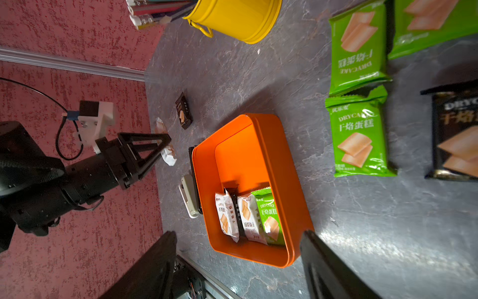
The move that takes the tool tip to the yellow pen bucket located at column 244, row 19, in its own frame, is one centimetre to the right, thirteen centimetres up and twenty-one centimetres forward.
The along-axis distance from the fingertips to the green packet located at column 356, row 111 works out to ten centimetres.
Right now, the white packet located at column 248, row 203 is nineteen centimetres from the gripper tips.
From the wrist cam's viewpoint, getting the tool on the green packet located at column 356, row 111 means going up.
